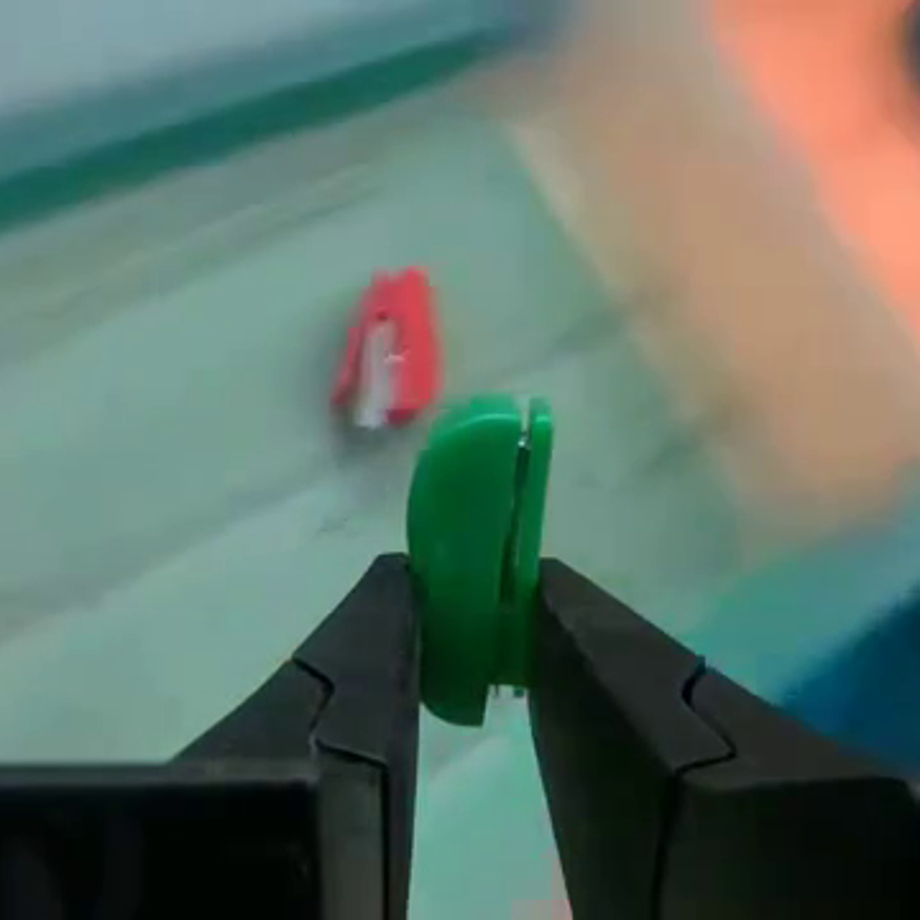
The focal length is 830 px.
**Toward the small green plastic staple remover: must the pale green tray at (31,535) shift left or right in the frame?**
Right.

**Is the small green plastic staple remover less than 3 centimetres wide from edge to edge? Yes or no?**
Yes.

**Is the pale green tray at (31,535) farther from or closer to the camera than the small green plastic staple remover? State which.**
Farther.

